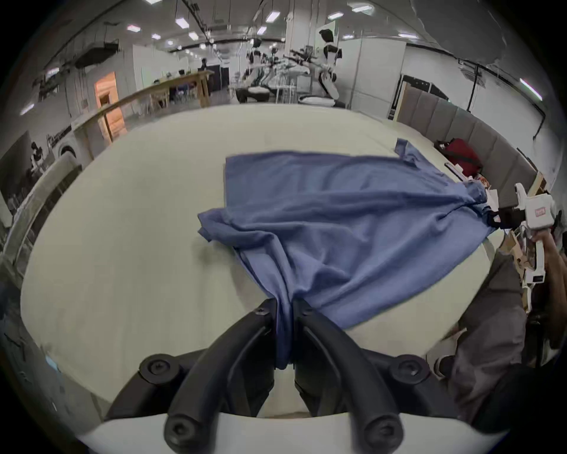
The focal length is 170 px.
Prompt: the camera and point (399,325) less than 20 cm apart? (Y/N)
Response: Y

Prompt: Seen from the camera, which is farther off, point (355,124) or point (371,105)?
Response: point (371,105)

Prompt: Which is nearer to us in this shot, point (381,123) or point (236,299)?
Response: point (236,299)

Prompt: I want to know how far point (213,269) is from the camera. (in centimetres) Number only.
Response: 15.1

